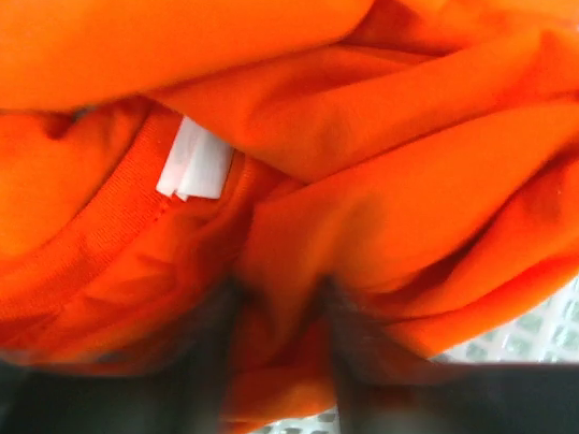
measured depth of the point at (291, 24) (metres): 0.10
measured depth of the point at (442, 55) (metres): 0.12
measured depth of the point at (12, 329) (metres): 0.12
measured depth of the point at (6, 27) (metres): 0.09
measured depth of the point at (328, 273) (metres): 0.12
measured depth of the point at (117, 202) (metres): 0.12
